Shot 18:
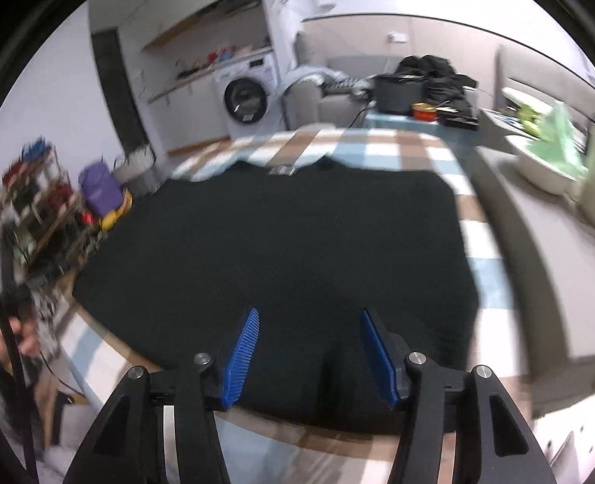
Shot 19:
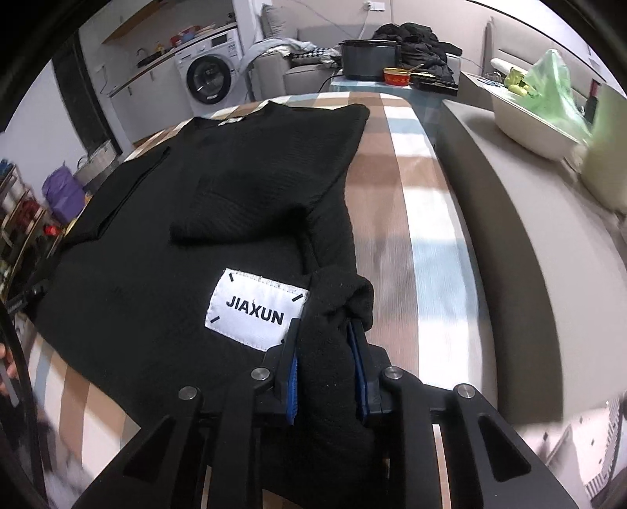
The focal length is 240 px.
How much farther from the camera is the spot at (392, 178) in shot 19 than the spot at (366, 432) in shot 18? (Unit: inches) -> 4.4
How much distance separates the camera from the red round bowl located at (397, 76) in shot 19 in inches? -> 29.7
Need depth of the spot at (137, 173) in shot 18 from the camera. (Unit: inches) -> 56.5
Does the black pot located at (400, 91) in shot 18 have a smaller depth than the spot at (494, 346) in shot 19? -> no
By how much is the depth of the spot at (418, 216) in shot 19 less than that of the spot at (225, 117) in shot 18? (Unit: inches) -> 86.2
